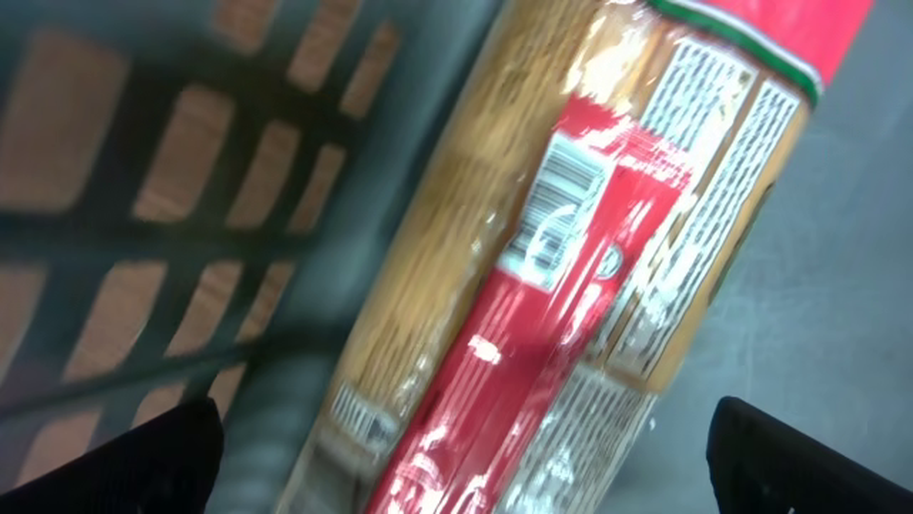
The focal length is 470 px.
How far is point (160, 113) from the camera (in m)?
0.081
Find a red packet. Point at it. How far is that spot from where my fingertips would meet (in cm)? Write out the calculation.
Where the fingertips would meet: at (453, 422), depth ~ 9.5 cm
Red packet: at (614, 176), depth ~ 10.2 cm
Forward = object depth - fingertip depth = 10.2 - 9.5 = 0.7 cm
Right of the fingertips ~ 3.5 cm
Down from the fingertips ~ -5.2 cm
Distance = sqrt(forward**2 + right**2 + down**2) = sqrt(0.7**2 + 3.5**2 + (-5.2)**2) = 6.3 cm
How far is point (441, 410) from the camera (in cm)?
10.9
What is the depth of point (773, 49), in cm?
10.2
